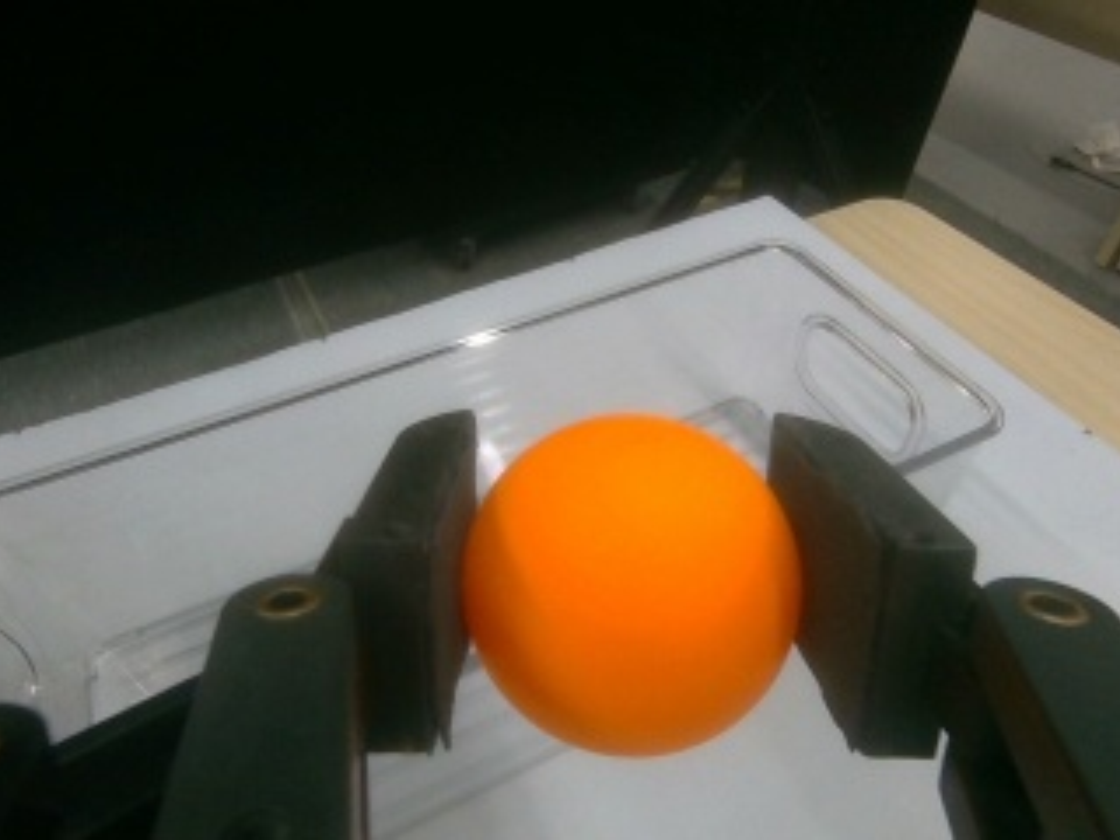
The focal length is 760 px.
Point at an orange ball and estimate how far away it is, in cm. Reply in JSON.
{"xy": [631, 558], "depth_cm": 7.5}
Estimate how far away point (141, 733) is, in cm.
6.4
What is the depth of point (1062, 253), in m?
1.521
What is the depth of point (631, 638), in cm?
7.5
